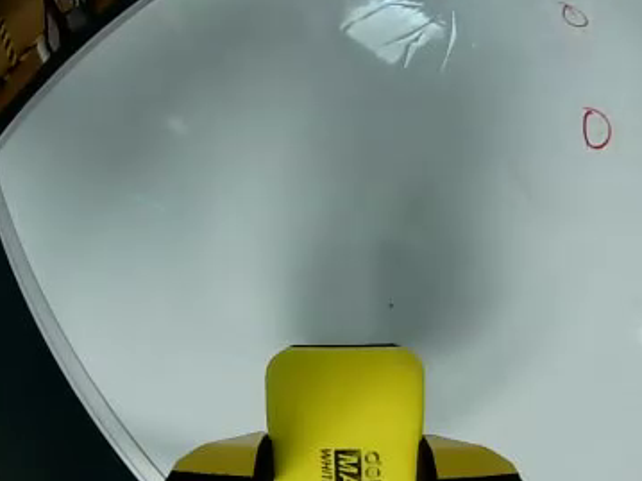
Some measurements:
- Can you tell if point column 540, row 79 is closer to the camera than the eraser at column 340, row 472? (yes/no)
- no
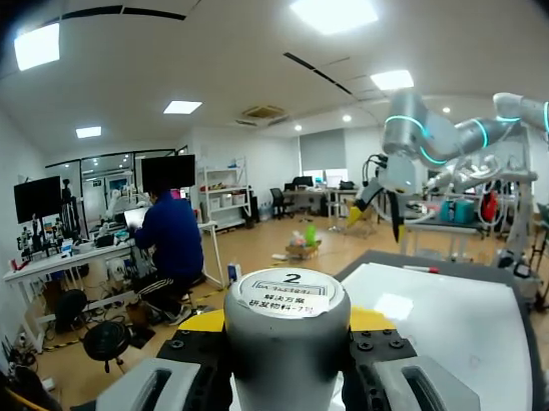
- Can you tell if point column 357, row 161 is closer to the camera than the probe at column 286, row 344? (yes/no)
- no
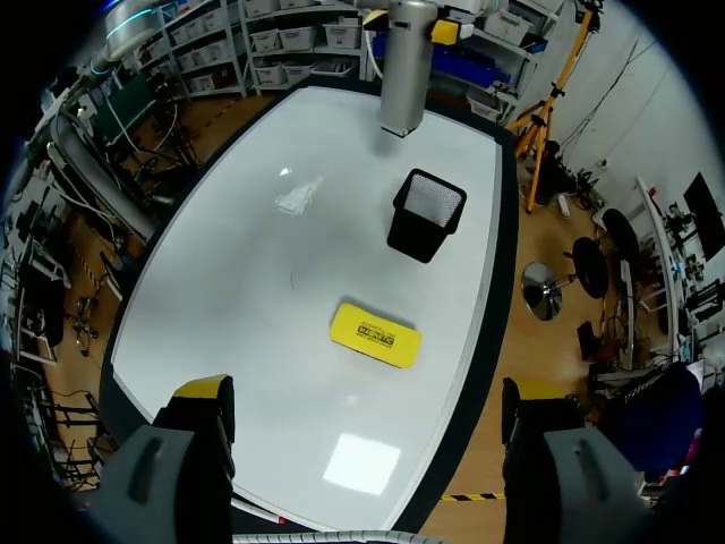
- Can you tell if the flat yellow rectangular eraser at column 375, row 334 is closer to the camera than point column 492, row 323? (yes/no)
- yes
